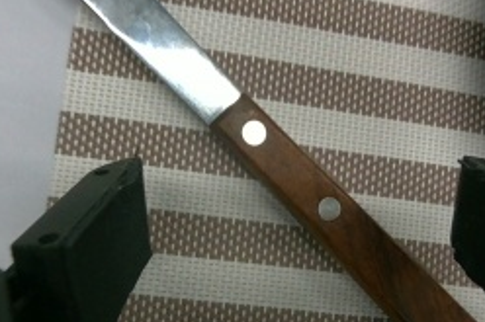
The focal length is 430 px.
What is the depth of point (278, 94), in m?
0.121
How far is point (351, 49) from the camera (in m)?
0.125
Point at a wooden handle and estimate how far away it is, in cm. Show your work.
Pixel: (425, 311)
Opposite edges: (338, 259), (376, 222)
Size in pixels = √((376 - 338)² + (259 - 222)²) = 53 px
Real size ≈ 1.2 cm
Distance from the camera = focal length × real size / size in pixels = 430 × 1.2 / 53 = 9.7 cm
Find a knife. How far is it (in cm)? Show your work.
Pixel: (394, 278)
Opposite edges: (236, 155), (271, 121)
Size in pixels = √((271 - 236)² + (155 - 121)²) = 49 px
Real size ≈ 1.2 cm
Distance from the camera = focal length × real size / size in pixels = 430 × 1.2 / 49 = 10.5 cm
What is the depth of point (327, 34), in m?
0.125
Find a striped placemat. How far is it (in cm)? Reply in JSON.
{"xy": [347, 10], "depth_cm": 12.6}
